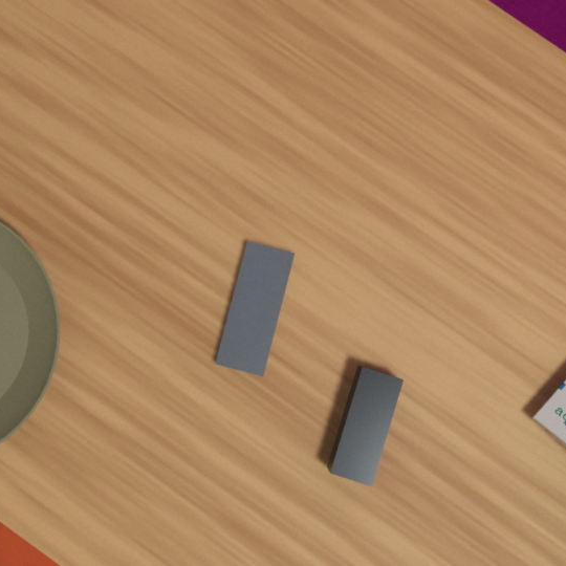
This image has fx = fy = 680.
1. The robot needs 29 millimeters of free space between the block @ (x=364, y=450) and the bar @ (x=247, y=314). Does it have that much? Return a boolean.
true
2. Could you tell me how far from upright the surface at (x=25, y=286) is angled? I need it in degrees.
64 deg
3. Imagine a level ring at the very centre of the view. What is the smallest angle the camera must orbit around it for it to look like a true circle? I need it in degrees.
4 deg
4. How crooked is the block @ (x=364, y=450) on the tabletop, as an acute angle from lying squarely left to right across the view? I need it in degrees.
73 deg
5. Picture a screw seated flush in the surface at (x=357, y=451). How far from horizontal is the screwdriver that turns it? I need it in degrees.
90 deg
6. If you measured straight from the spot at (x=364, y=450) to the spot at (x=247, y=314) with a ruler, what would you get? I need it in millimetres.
92 millimeters
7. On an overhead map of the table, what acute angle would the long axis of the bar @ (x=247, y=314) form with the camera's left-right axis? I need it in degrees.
76 deg
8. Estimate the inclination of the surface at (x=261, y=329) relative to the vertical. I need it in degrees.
90 deg
